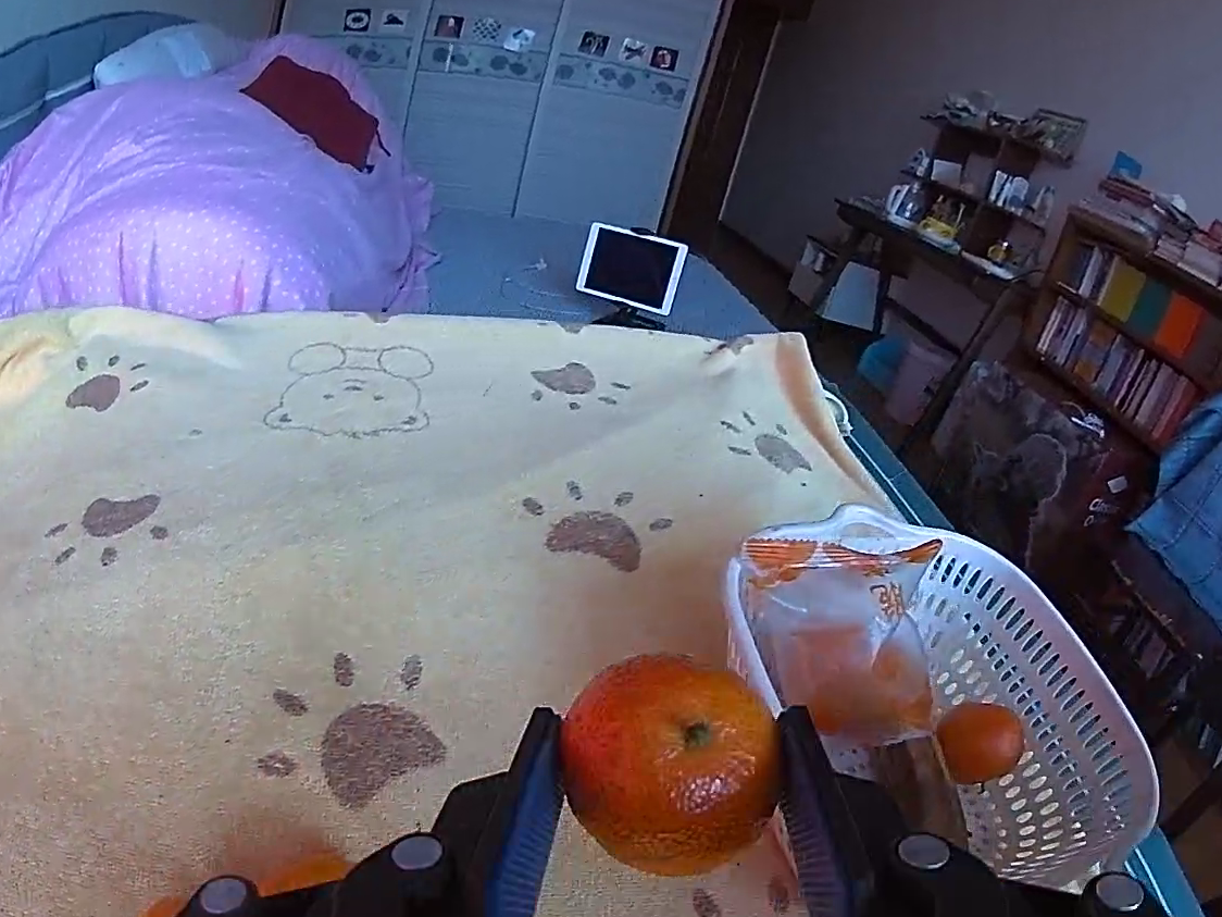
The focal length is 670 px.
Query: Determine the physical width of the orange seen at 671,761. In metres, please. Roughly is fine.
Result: I'd put it at 0.04 m.
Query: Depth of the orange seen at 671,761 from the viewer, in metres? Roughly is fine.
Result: Maybe 0.10 m.
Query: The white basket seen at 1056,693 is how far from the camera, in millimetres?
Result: It's roughly 256 mm from the lens.
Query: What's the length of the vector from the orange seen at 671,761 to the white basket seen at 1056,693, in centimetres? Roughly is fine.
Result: approx 23 cm
